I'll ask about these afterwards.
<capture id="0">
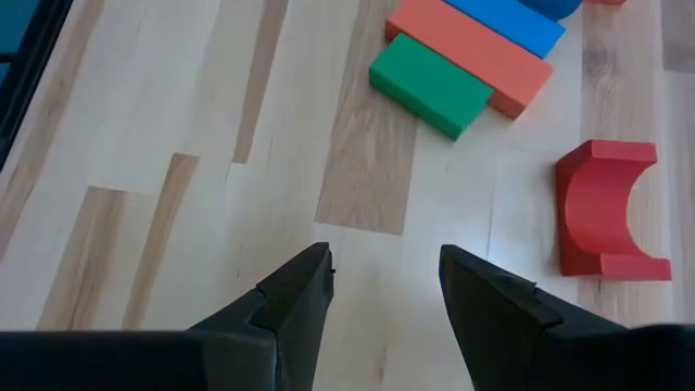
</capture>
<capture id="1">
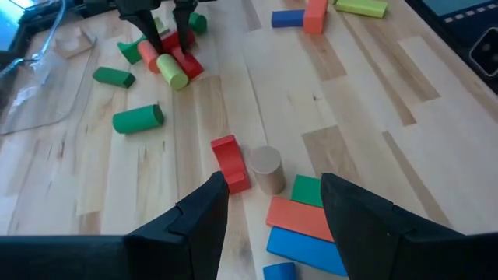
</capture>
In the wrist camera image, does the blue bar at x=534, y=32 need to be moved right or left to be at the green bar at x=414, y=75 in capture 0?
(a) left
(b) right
a
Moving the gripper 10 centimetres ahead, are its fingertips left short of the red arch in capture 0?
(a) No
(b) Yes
a
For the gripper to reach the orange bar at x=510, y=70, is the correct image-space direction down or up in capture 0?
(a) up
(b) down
a
